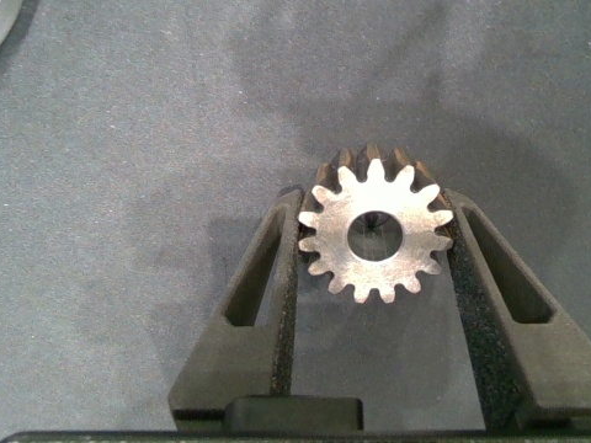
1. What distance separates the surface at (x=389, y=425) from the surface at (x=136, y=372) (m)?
About 0.107 meters.
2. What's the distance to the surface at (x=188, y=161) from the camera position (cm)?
About 13.2 centimeters.
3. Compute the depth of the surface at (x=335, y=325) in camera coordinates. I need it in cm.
It's 14.9 centimeters away.
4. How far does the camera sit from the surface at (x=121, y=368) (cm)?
It's roughly 17.0 centimeters from the lens.
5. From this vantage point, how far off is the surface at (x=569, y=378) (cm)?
It's roughly 6.2 centimeters from the lens.
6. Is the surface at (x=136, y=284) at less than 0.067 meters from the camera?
no
